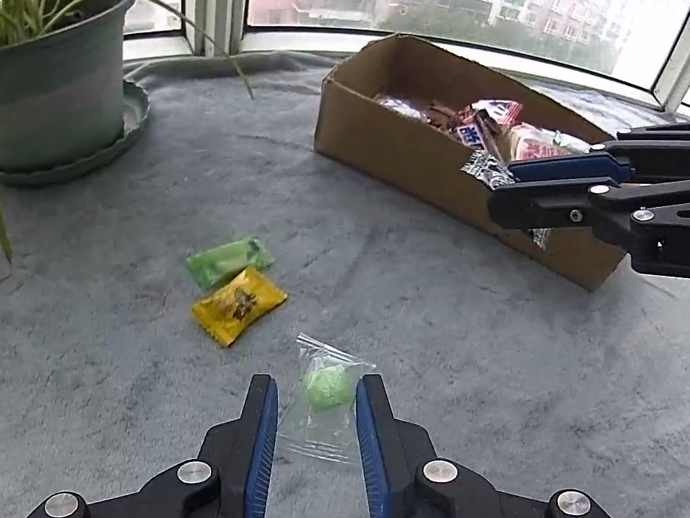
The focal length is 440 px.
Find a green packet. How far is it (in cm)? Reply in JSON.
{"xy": [229, 260], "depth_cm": 25.3}
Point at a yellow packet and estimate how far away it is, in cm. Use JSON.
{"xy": [238, 305], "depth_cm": 22.9}
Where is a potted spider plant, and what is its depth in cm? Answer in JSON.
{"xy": [44, 85], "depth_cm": 22.0}
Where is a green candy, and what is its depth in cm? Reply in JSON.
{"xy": [324, 388], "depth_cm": 12.4}
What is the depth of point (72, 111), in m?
0.250
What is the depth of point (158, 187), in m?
0.290
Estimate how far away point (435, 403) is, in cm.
21.7
